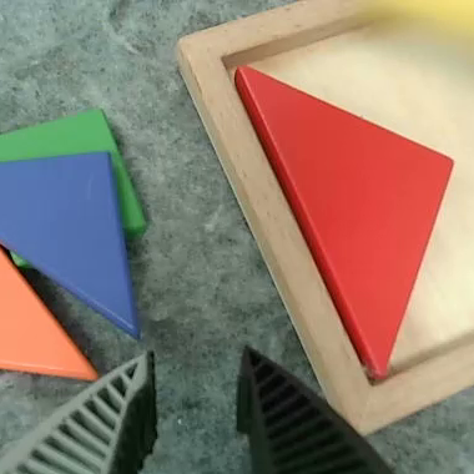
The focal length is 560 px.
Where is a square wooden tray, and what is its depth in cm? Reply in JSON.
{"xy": [211, 106], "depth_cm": 15.4}
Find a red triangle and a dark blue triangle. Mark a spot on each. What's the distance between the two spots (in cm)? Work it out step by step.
Red triangle: at (348, 206), depth ≈ 14.9 cm
Dark blue triangle: at (49, 218), depth ≈ 13.1 cm
Offset in the image plane ≈ 7.4 cm
Depth offset = 14.9 − 13.1 = 1.8 cm
Distance = √(offset in the image plane² + depth offset²) = √(7.4² + 1.8²) = 7.6 cm
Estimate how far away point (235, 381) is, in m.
0.142
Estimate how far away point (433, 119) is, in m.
0.162
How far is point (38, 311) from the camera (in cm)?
13.4
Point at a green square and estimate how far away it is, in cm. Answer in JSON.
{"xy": [61, 131], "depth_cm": 14.3}
